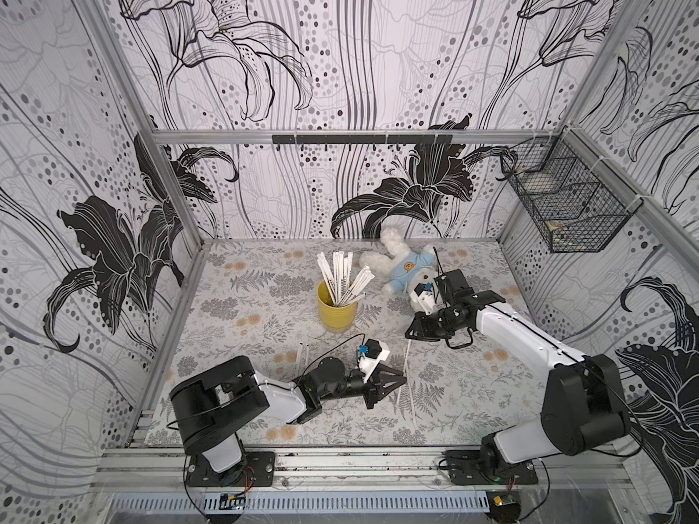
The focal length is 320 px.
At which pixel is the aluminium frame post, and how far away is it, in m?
(95, 13), 0.701 m
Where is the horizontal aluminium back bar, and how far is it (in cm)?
(354, 136), 94.9 cm
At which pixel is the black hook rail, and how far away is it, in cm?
(275, 139), 92.0 cm
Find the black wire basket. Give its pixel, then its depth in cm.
(573, 195), 90.5 cm
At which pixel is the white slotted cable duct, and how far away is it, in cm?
(429, 503), 71.2 cm
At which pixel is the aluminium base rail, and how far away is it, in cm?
(292, 468), 76.5 cm
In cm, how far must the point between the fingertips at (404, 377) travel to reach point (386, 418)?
15.7
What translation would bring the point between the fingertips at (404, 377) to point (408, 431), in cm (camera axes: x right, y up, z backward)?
2.1, -15.5, -5.6
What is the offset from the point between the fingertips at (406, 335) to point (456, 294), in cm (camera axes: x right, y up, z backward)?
7.2, 12.4, 16.2
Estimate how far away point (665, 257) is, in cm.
66.6
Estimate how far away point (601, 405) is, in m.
0.459
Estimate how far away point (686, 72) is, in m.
0.624
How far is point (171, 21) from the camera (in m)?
0.738
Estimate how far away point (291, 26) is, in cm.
75.0
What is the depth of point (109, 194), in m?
0.788
